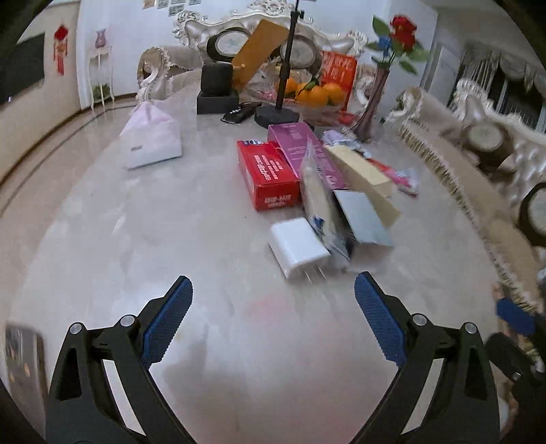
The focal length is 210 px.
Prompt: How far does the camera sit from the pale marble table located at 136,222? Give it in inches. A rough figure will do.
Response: The depth is 7 inches.

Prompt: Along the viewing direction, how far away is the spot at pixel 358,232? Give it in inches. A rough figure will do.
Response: It's 6 inches away.

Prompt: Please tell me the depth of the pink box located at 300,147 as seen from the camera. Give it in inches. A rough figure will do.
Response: Somewhere near 10 inches.

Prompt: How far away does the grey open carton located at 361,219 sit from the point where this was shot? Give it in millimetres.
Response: Somewhere near 177 millimetres.

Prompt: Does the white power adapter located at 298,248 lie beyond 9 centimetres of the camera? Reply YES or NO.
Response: YES

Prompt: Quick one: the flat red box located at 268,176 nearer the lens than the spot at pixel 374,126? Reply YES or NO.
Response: YES

